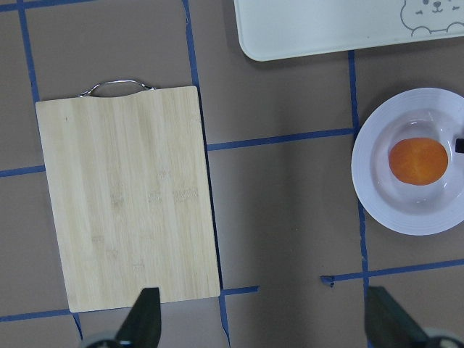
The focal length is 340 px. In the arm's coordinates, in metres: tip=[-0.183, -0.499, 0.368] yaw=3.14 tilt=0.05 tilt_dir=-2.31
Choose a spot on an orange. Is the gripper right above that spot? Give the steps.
Orange: pixel (417, 159)
Going straight down, the gripper lands at: (235, 194)
Error right in the picture ≈ 0.254 m
Error up in the picture ≈ 0.050 m
Picture right, in the arm's axes = (cos(yaw), sin(yaw)) = (cos(3.14), sin(3.14)) = (-1.000, 0.002)
Picture up, in the arm's axes = (-sin(yaw), cos(yaw)) = (-0.002, -1.000)
Move = error right · picture right + error up · picture up = 0.254 · (-1.000, 0.002) + 0.050 · (-0.002, -1.000) = (-0.254, -0.049) m
New position = tip + move = (-0.183, -0.499) + (-0.254, -0.049) = (-0.437, -0.548) m
Distance to move = √((-0.254)² + (-0.049)²) = 0.259 m
Lined up (within 0.02 m)? 0.259 ≥ 0.02, so no
